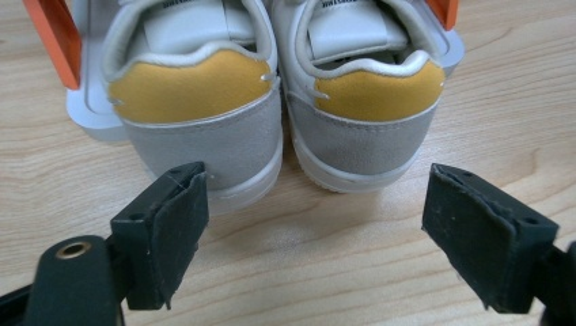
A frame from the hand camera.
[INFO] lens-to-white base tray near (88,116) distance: 15.6 centimetres
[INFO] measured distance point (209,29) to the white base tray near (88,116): 9.5 centimetres
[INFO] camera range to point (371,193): 15.5 centimetres
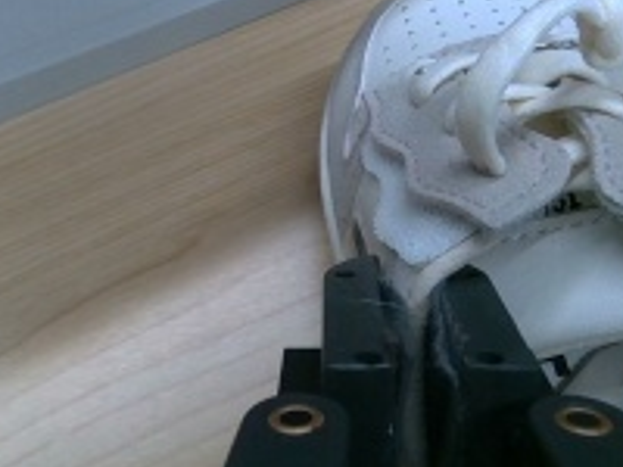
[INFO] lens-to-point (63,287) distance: 17.4 centimetres
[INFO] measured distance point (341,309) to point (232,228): 9.4 centimetres
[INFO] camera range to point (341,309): 9.2 centimetres
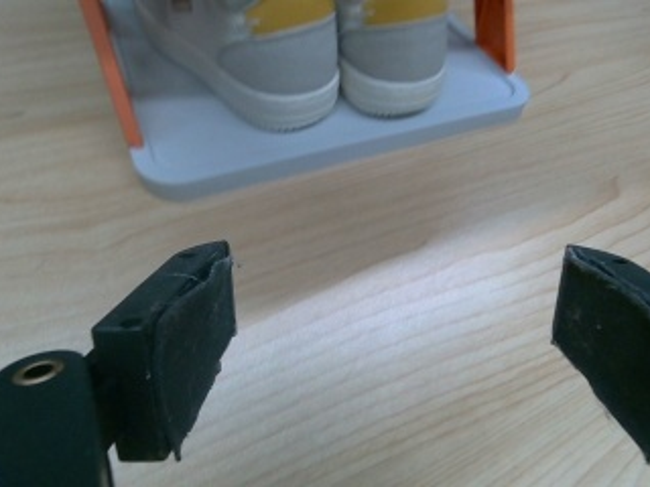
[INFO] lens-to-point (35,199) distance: 21.3 centimetres
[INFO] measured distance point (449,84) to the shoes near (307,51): 11.0 centimetres
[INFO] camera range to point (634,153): 26.7 centimetres
